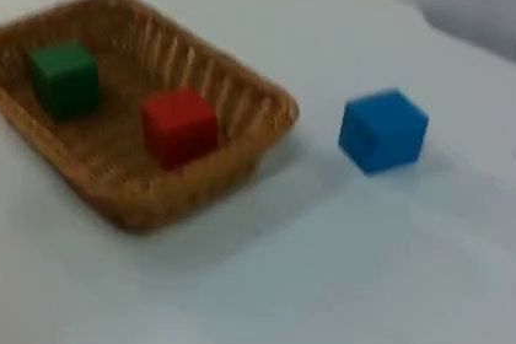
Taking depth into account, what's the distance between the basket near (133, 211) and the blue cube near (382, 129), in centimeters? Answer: 21.5 cm
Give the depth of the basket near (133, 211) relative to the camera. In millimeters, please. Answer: Its depth is about 562 mm.
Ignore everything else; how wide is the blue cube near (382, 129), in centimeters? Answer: Approximately 7.7 cm.
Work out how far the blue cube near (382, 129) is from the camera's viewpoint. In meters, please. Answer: Depth: 0.606 m.
